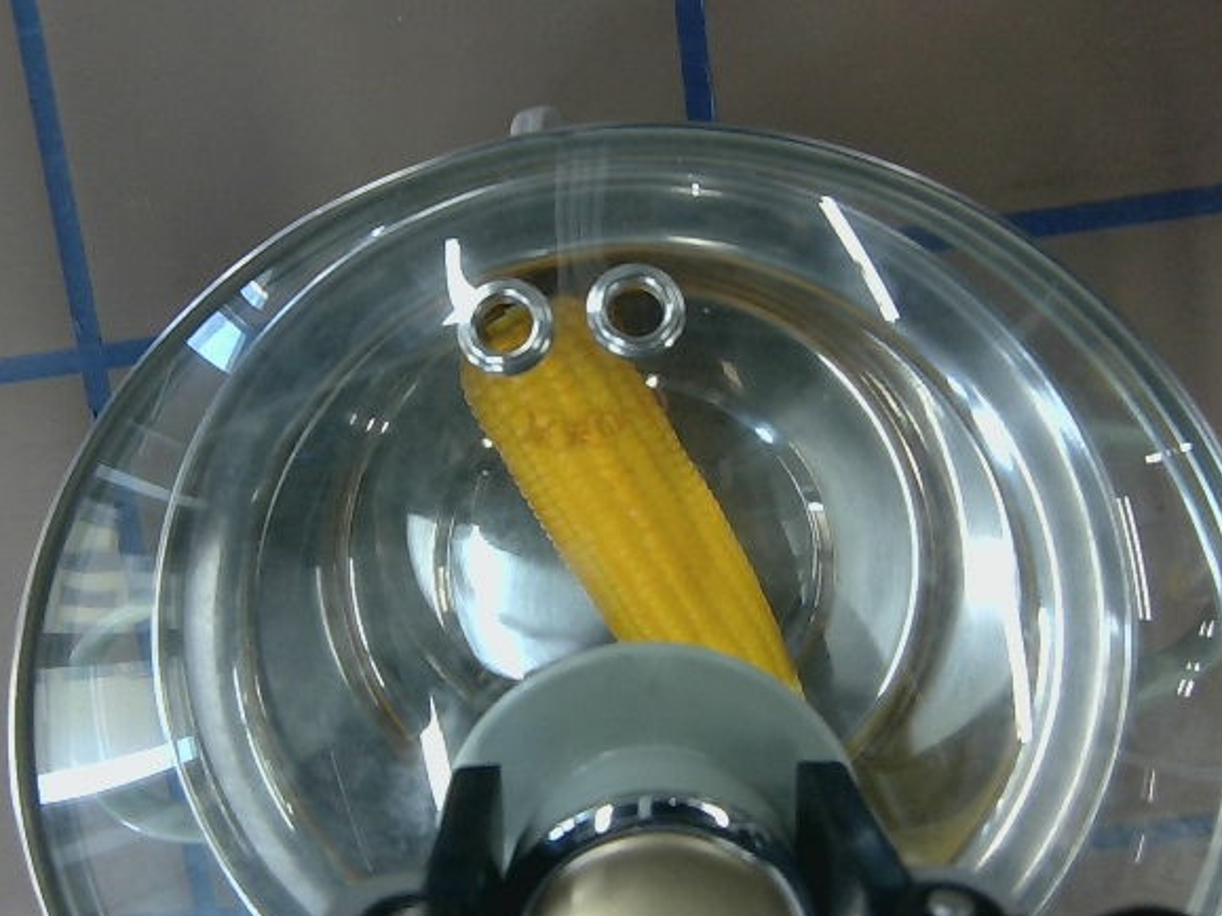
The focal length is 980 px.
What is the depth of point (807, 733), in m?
0.154
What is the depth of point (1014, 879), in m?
0.234
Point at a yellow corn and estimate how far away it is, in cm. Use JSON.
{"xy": [581, 433], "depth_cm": 26.5}
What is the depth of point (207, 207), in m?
0.364
